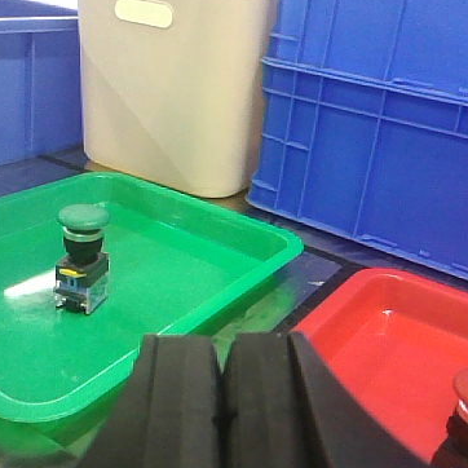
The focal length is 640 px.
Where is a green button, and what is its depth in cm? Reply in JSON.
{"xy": [82, 217], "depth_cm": 45.9}
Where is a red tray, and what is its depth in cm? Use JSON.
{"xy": [394, 334], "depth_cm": 50.4}
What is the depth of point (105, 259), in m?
0.487
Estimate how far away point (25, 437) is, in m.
0.341
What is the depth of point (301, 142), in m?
0.661
